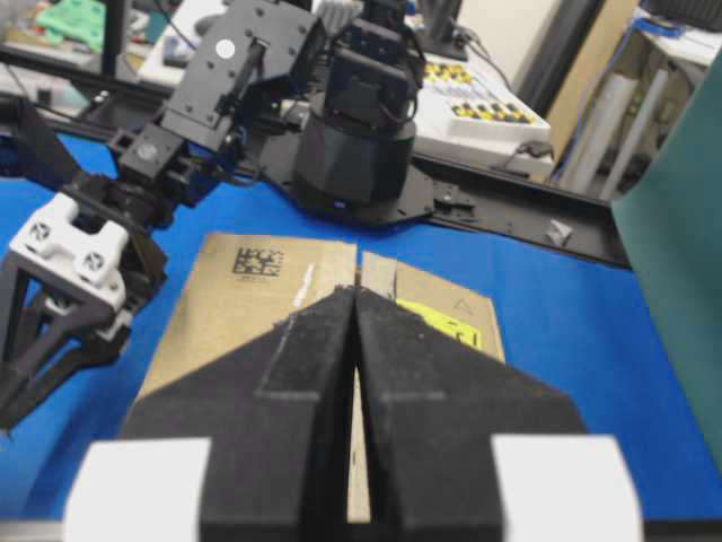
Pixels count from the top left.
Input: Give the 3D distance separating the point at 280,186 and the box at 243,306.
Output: 0.4 m.
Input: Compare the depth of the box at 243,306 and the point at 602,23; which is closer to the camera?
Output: The box at 243,306.
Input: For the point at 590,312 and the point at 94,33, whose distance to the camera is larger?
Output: The point at 94,33.
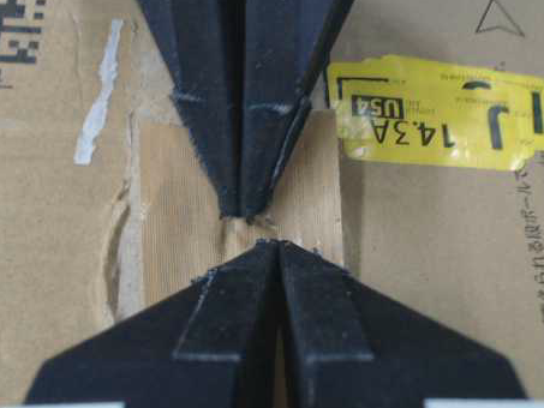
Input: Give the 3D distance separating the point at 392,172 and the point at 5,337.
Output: 0.1 m.
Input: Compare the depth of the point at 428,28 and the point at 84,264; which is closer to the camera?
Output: The point at 84,264.
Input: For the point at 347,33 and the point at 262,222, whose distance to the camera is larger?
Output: The point at 347,33.
